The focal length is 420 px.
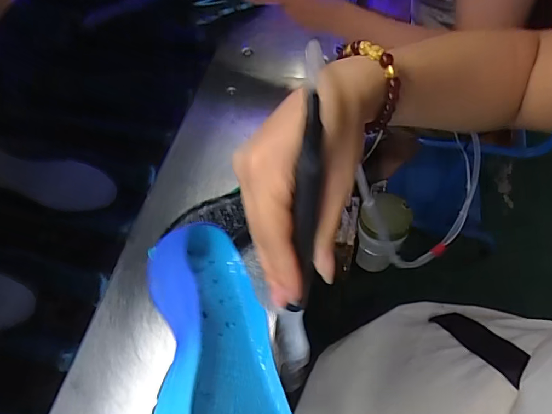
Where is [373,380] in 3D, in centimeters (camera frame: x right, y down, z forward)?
(10.2, 18.0, 43.5)

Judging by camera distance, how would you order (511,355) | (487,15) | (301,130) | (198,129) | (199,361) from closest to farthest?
(301,130)
(199,361)
(511,355)
(198,129)
(487,15)

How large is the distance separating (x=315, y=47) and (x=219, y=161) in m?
0.287

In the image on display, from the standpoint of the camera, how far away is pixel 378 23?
0.655 metres

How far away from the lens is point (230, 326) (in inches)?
12.07

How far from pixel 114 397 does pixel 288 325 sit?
0.304m

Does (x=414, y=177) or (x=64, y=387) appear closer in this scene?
(x=64, y=387)

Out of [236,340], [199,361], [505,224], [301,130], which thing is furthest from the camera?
[505,224]

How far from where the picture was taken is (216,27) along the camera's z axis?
27.74 inches

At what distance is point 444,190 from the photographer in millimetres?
1100

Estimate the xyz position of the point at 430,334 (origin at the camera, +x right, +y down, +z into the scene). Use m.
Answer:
(0.168, 0.138, 0.454)

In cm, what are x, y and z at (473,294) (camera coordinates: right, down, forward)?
(55.7, 24.7, 117.6)

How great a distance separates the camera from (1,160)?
0.607 metres

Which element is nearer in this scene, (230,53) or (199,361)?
(199,361)

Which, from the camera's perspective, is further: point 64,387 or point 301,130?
point 64,387

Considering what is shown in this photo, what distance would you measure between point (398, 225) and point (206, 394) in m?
0.409

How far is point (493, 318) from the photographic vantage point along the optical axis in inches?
17.32

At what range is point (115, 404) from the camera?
1.489 ft

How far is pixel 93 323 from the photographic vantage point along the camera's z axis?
507 mm

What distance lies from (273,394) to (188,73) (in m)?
0.694

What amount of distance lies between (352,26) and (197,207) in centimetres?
38.5

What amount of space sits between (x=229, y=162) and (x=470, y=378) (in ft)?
1.340

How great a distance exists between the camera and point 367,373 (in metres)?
0.451
